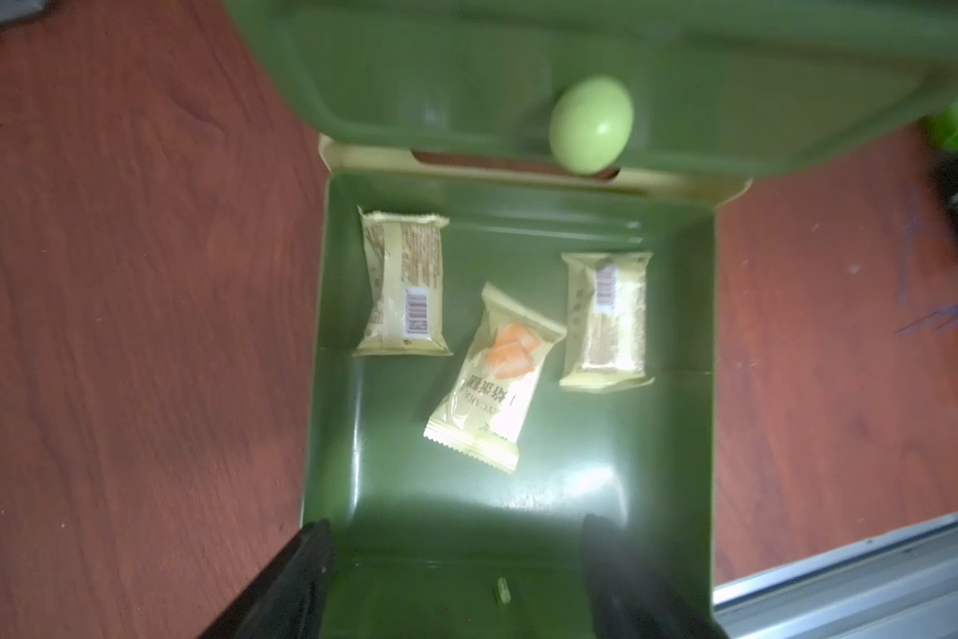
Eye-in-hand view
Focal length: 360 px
If the hand keeps moving straight where it points, how far until the fingertips are level with the open drawer located at 593,475? Roughly is fine. Tell me briefly. Answer: Around 9 cm to go.
Does the end effector need a leftward or rightward shift to align with the open drawer located at 593,475? Tell me briefly. Answer: Right, judging by the image.
Which ways, and how much each, should the gripper shift so its fingertips land on the barcode located at 415,313? Roughly is fine. Tell me briefly. Answer: 3 cm left, 0 cm up and 12 cm forward from the fingertips.
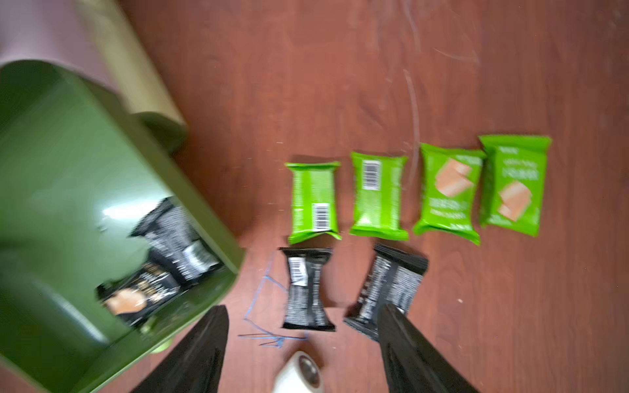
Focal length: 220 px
If the hand keeps moving straight where it points, how far until the fingertips are level with the white pipe elbow located at 299,374? Roughly is fine. Tell me briefly. Answer: Around 5 cm to go.
